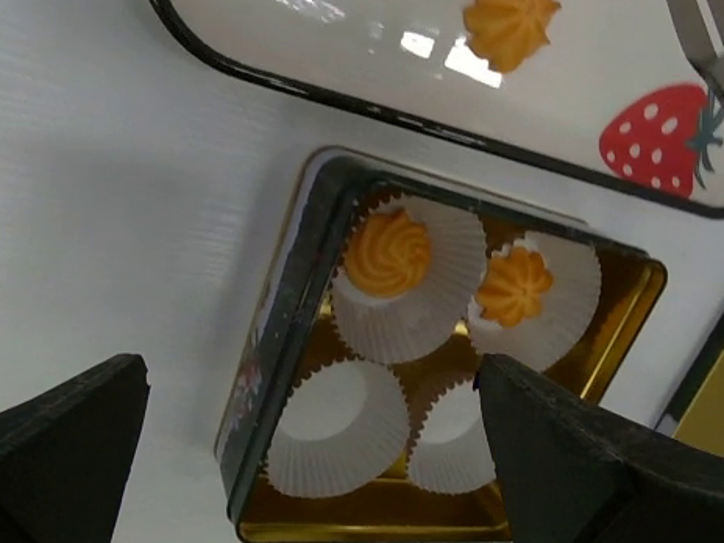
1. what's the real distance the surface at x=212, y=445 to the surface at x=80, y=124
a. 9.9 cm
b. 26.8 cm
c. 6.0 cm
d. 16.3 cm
d.
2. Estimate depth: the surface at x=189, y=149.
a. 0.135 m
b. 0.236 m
b.
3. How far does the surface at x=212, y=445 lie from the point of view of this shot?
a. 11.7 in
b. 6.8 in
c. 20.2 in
a.
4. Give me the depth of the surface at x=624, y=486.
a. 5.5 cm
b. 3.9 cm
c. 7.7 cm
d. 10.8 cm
c.
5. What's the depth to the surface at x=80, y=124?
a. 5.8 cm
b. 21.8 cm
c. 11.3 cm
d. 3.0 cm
b.
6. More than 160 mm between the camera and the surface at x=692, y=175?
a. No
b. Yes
b.
